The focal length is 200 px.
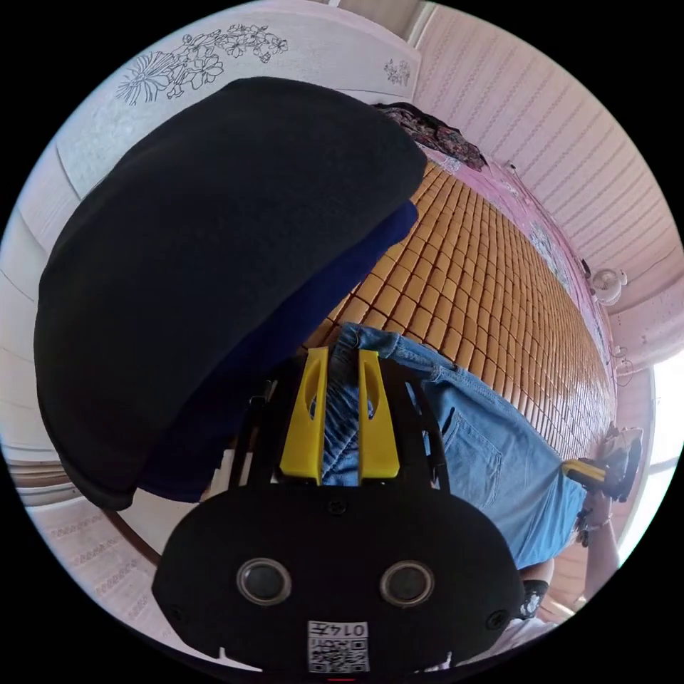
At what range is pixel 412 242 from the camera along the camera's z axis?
220 mm

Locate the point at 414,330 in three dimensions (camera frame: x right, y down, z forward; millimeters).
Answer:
(66, -18, 182)

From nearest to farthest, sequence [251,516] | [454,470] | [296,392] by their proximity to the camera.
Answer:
[251,516] < [296,392] < [454,470]

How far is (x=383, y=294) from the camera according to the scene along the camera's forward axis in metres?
0.19

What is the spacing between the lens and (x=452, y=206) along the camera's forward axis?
0.896 feet

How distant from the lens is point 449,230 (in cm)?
24.6

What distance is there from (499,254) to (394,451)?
38.3 centimetres

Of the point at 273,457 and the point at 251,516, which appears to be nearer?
the point at 251,516

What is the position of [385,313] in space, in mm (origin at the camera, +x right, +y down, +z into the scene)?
(38, -33, 181)

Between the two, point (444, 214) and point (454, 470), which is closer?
point (454, 470)

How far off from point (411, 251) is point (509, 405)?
0.690 feet

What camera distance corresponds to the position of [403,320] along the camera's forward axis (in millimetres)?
183

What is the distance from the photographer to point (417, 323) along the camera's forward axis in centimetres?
18.5

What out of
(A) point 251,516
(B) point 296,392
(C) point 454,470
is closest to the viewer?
(A) point 251,516

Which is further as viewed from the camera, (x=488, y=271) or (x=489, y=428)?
(x=488, y=271)

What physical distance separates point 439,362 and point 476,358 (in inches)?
2.29

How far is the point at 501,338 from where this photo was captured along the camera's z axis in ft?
0.69

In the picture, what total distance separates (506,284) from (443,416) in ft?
0.80

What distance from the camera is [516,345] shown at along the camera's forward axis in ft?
0.71

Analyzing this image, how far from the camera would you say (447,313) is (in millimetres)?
198

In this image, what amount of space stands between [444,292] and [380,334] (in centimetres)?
10.7

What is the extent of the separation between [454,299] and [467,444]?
0.16 meters

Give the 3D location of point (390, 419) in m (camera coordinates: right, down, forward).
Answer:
(0.019, 0.029, 0.078)
